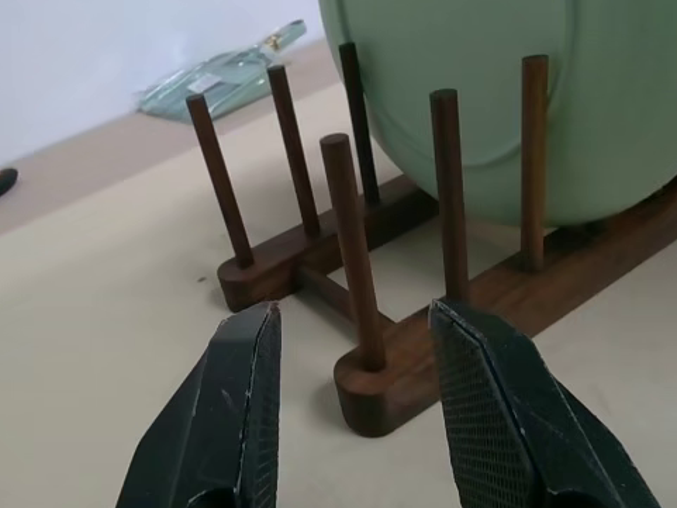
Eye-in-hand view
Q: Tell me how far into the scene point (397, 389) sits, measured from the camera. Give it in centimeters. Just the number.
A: 17.2
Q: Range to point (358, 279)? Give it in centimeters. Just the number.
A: 16.1
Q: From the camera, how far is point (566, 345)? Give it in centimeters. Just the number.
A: 19.8
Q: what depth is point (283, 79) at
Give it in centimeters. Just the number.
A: 23.7
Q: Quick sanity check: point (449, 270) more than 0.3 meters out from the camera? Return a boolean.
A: False
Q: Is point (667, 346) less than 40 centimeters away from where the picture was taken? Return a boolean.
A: True
